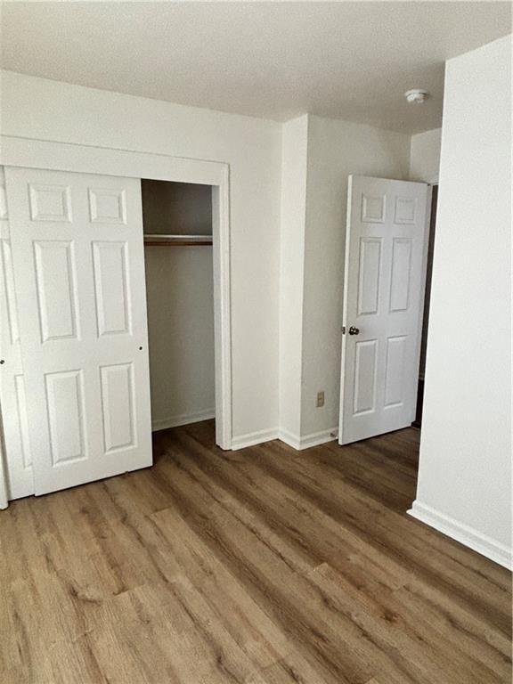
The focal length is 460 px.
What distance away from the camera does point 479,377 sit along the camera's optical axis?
228 centimetres

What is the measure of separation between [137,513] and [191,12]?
2.49 meters

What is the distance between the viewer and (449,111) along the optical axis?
89.6 inches

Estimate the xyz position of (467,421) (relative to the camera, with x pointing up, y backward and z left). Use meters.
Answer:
(-0.41, -2.36, -1.08)

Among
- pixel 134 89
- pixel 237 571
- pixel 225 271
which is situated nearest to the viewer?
pixel 237 571

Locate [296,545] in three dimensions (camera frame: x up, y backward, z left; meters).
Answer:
(-1.05, -2.38, -0.21)

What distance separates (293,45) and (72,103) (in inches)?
50.9

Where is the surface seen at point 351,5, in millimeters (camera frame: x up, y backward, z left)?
(1279, -1750, -361)

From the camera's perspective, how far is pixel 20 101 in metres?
2.44

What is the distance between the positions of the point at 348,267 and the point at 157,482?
78.2 inches

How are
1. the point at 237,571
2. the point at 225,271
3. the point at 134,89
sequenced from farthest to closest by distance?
the point at 225,271, the point at 134,89, the point at 237,571

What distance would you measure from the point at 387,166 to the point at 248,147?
3.79ft

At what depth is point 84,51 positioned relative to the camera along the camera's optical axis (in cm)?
215

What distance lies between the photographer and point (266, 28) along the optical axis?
193 cm

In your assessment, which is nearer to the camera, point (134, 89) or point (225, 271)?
point (134, 89)

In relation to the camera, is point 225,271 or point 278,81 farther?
point 225,271

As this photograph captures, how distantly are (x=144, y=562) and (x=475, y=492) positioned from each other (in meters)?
1.69

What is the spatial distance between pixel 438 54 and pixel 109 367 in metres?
2.51

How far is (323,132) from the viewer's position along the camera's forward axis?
10.5 feet

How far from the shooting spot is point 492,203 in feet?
7.03

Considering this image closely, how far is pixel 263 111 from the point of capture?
3055mm

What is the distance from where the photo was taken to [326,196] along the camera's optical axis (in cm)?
331
